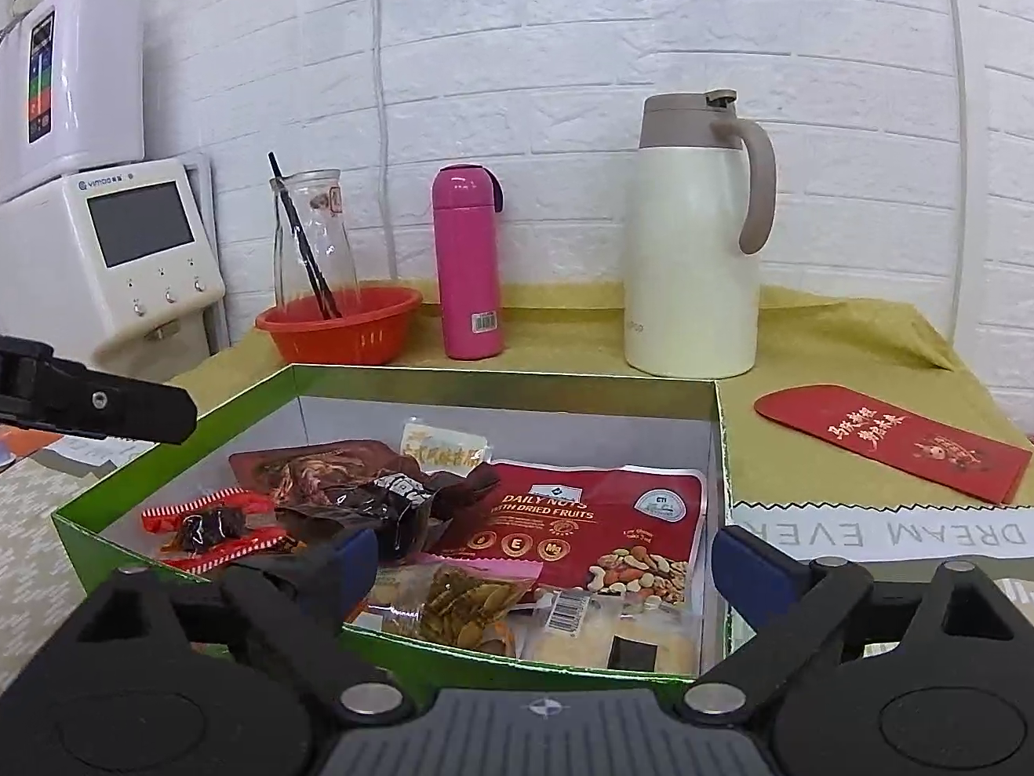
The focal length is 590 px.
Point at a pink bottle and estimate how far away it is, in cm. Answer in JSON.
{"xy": [468, 260], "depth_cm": 57.0}
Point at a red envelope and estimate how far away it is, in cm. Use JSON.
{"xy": [897, 442], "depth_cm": 36.4}
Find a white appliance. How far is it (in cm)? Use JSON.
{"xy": [122, 245], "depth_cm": 56.6}
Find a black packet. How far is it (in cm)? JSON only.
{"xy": [398, 502], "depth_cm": 25.5}
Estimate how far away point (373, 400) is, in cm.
36.1
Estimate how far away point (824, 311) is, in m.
0.56
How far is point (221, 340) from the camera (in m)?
0.77
